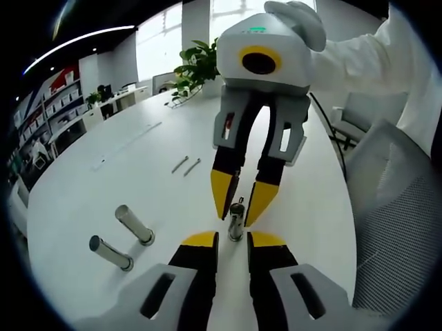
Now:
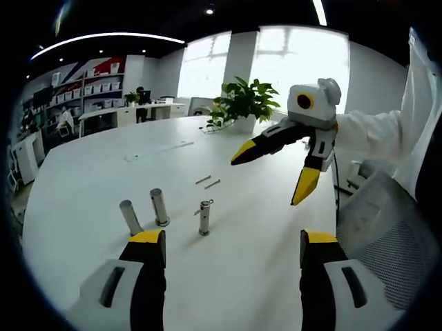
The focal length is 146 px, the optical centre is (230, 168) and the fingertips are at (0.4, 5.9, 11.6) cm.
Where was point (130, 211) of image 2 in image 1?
[103, 246]
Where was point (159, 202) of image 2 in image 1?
[130, 220]
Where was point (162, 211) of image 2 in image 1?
[139, 227]
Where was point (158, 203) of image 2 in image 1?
[130, 222]
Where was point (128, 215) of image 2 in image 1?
[102, 253]
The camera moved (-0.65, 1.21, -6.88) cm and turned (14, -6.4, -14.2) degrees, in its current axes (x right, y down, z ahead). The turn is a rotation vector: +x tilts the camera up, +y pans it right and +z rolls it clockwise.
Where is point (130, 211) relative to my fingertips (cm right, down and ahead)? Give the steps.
Match in image 1: (103, 246)
Lens distortion: too large to triangulate
Depth ≈ 15.7 cm
Right of the camera ≈ -13.4 cm
Down from the camera ≈ 5.8 cm
Offset = (right, down, depth) - fingertips = (-13.4, 5.8, 15.7) - (0.4, 5.9, 11.6) = (-13.8, -0.1, 4.1) cm
Between the fingers? no
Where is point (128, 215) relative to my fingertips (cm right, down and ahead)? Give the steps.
Match in image 1: (102, 253)
Lens distortion: too large to triangulate
Depth ≈ 15.4 cm
Right of the camera ≈ -13.8 cm
Down from the camera ≈ 6.4 cm
Offset = (right, down, depth) - fingertips = (-13.8, 6.4, 15.4) - (0.4, 5.9, 11.6) = (-14.2, 0.5, 3.8) cm
Between the fingers? no
